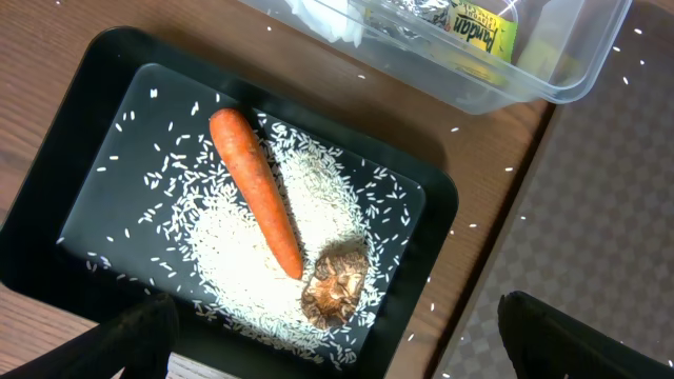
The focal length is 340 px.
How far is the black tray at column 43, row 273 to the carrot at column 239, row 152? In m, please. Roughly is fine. Around 0.17 m, point to point.
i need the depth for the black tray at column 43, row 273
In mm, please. 241 mm or so.
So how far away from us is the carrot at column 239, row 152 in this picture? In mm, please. Approximately 240 mm.
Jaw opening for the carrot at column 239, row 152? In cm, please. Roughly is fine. About 2 cm.
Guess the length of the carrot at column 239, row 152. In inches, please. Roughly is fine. About 5 in, I think.
